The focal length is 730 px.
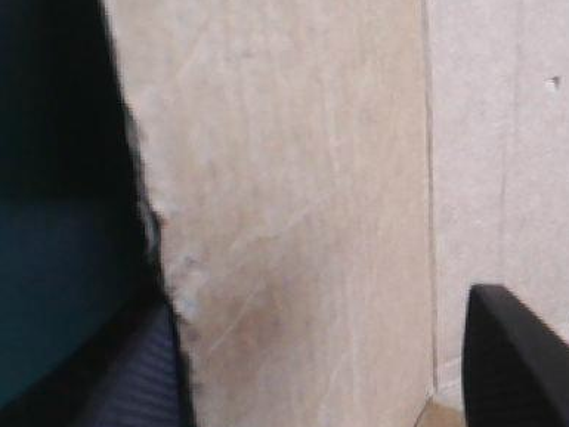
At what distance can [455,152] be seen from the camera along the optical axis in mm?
196

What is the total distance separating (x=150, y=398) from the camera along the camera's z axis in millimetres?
102

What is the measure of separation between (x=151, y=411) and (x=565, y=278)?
0.171 meters

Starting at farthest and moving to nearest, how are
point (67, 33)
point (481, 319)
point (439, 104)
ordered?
1. point (439, 104)
2. point (67, 33)
3. point (481, 319)

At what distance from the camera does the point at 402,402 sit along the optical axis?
0.213 m

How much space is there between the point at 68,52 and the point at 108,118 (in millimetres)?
16

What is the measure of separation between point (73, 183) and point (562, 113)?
0.443 feet

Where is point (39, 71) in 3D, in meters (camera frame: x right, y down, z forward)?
(-0.048, -0.028, 0.144)

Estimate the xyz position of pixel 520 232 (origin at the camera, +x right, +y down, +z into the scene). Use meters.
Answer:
(0.071, 0.006, 0.219)

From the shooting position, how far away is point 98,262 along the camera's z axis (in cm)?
16.7

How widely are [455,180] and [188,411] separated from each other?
0.345 feet

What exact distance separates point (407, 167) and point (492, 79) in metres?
0.034

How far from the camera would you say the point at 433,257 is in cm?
20.9

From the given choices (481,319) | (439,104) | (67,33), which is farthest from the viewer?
(439,104)

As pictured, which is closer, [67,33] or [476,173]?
[67,33]

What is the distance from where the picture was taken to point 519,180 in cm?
21.0

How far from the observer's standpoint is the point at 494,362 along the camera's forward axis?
4.05 inches

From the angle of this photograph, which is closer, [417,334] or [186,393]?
[186,393]

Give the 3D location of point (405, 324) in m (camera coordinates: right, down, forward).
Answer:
(0.034, 0.031, 0.205)

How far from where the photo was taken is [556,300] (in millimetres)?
238

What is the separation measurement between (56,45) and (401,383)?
13.0 centimetres

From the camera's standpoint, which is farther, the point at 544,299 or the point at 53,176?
the point at 544,299

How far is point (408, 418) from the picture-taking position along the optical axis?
219 millimetres
